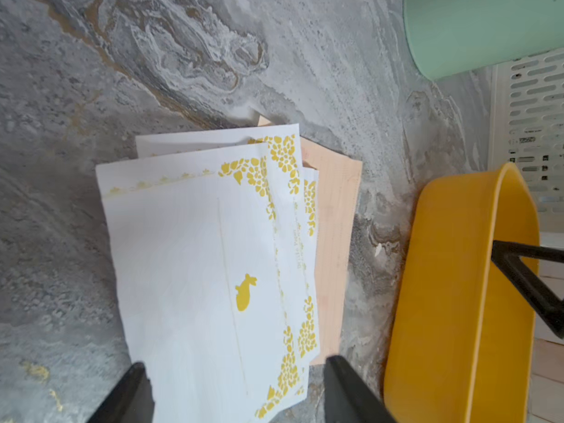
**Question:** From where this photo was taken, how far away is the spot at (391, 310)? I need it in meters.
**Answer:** Maybe 0.292 m.

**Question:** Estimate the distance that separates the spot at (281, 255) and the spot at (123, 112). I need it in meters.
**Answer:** They're about 0.110 m apart.

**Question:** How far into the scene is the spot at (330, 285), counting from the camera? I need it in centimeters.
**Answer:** It's about 22.7 cm away.

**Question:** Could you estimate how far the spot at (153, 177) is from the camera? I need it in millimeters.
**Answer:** That's 127 mm.

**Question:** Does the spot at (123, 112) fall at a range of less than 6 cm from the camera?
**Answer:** No.

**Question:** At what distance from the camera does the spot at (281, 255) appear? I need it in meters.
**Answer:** Its depth is about 0.183 m.

